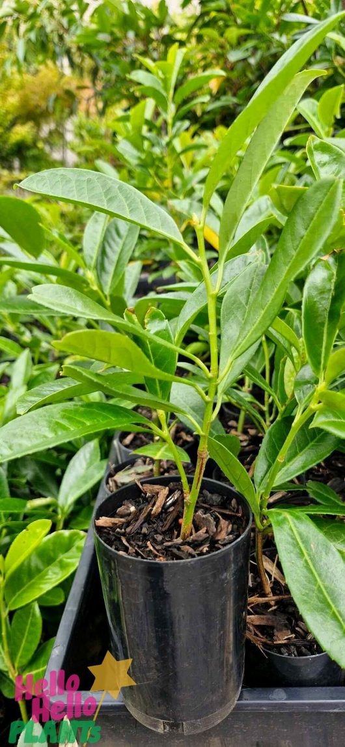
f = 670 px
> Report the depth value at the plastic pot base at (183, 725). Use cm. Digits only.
35.6
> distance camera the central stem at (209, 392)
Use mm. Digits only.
321
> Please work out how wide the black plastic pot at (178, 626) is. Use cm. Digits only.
6.9
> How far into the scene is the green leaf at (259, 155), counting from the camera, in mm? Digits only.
299
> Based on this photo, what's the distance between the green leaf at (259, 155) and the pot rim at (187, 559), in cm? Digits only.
19.5
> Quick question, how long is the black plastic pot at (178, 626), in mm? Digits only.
130
